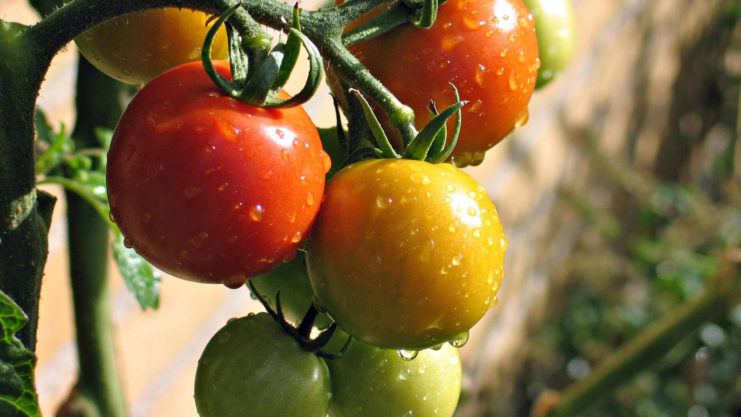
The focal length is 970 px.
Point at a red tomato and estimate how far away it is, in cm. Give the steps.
Position in the image: (213, 180)
Edges: (115, 128), (307, 228)
Size in the image = √((307 − 115)² + (228 − 128)²) = 216 px
Real size ≈ 4.0 cm
Distance = focal length × real size / size in the image = 970 × 4.0 / 216 = 18.0 cm
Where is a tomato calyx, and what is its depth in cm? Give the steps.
Position in the image: (425, 138)
Edges: (370, 129), (457, 133)
Size in the image = √((457 − 370)² + (133 − 129)²) = 87 px
Real size ≈ 1.7 cm
Distance = focal length × real size / size in the image = 970 × 1.7 / 87 = 19.0 cm
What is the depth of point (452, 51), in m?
0.201
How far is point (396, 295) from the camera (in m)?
0.184
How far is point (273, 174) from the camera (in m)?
0.178
